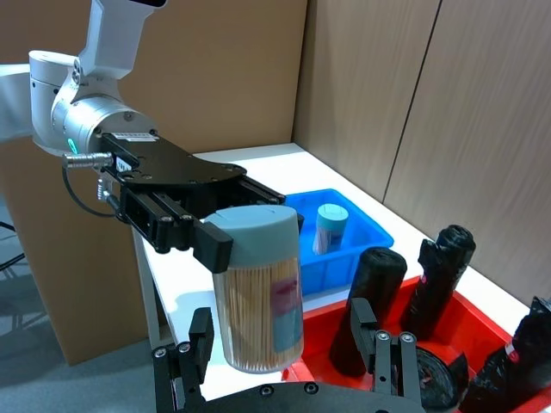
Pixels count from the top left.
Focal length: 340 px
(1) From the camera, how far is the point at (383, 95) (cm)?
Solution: Around 69 centimeters
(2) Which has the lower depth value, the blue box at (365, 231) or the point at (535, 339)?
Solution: The point at (535, 339)
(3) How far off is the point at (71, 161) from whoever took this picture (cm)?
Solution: Around 21 centimeters
